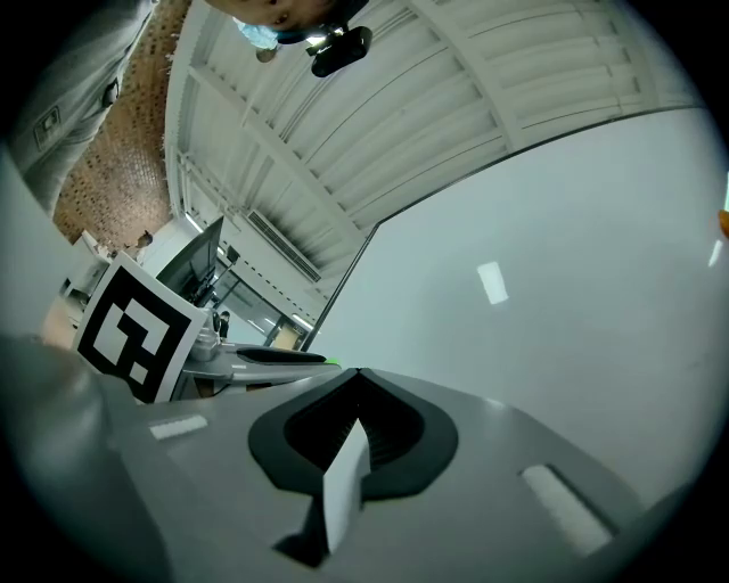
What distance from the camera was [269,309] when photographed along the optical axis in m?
4.176

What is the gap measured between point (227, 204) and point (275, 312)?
3.010 meters

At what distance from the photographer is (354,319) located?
0.720ft

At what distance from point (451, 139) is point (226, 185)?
9.454ft

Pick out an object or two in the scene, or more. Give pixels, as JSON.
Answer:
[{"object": "whiteboard", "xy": [546, 262]}]

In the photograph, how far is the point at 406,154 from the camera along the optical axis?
115.3 cm

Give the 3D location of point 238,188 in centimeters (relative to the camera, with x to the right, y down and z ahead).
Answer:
(-176.8, -141.0, 197.8)

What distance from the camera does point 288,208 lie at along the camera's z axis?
201.7 cm

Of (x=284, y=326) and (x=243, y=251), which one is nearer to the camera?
(x=243, y=251)

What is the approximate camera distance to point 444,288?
15.2 cm

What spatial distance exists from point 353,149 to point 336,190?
454mm

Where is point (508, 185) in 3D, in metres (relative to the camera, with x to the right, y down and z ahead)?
(0.206, -0.142, 0.177)

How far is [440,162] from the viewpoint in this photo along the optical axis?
1.103m

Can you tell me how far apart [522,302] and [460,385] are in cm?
7.0

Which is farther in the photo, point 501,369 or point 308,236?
point 308,236

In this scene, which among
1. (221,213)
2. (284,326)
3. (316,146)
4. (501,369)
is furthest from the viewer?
(284,326)

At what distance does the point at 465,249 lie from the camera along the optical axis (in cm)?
16.5

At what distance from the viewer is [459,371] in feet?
0.313
